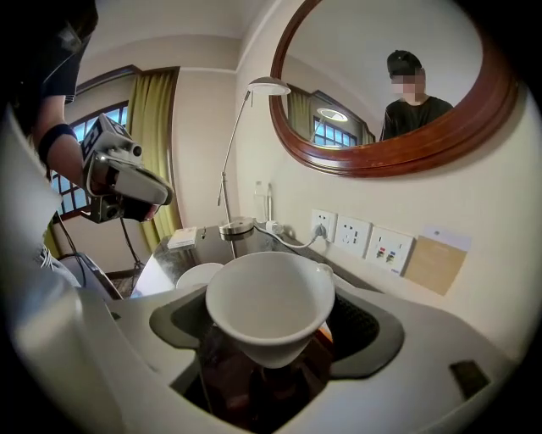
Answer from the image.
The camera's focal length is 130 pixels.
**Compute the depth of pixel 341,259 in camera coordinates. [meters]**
0.327 meters

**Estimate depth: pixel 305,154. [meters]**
0.353 meters

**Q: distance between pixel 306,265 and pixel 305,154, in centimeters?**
34.7 centimeters

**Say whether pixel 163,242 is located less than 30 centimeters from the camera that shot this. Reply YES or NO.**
NO

